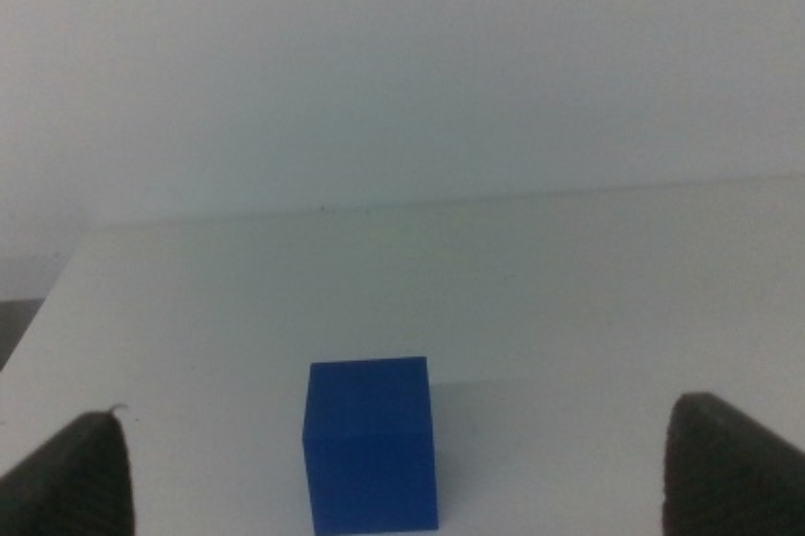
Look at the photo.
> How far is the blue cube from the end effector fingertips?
22.8 centimetres.
